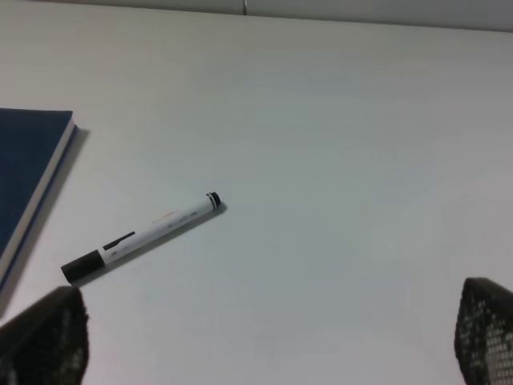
If the navy notebook slid sideways at a constant speed, which way, right or left, would get it out of the photo sooner?
a: left
b: right

a: left

Ignoring the half of the frame that the navy notebook is in, which half remains to look at, left or right?
a: right
b: left

a: right

